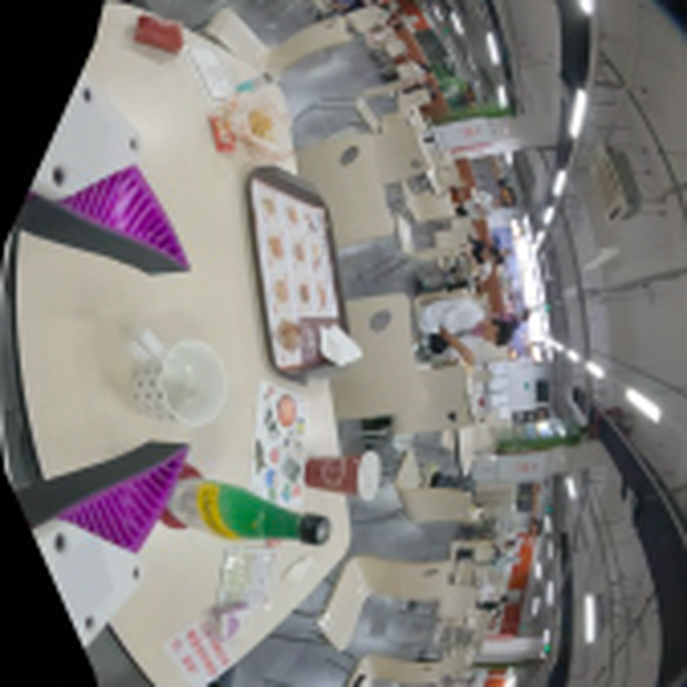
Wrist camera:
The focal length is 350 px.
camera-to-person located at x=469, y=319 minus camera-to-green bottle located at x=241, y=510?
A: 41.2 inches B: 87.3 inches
B: 87.3 inches
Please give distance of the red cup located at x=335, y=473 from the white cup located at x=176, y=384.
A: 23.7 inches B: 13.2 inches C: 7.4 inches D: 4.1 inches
B: 13.2 inches
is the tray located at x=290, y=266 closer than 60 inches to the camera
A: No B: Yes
B: Yes
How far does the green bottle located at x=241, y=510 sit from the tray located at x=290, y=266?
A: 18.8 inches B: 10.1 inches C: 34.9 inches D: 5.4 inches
A: 18.8 inches
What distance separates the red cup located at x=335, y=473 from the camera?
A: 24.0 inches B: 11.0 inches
A: 24.0 inches
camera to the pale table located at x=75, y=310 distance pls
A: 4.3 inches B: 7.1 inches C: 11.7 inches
C: 11.7 inches
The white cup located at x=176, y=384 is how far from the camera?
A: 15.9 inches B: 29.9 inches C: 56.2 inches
A: 15.9 inches
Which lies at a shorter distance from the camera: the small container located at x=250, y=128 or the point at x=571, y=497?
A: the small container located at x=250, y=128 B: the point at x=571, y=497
A: the small container located at x=250, y=128
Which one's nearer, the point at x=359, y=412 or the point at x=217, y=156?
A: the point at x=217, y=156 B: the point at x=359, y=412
A: the point at x=217, y=156
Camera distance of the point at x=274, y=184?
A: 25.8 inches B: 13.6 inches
A: 25.8 inches
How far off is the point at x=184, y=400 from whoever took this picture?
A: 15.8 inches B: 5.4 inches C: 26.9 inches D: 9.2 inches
A: 15.8 inches
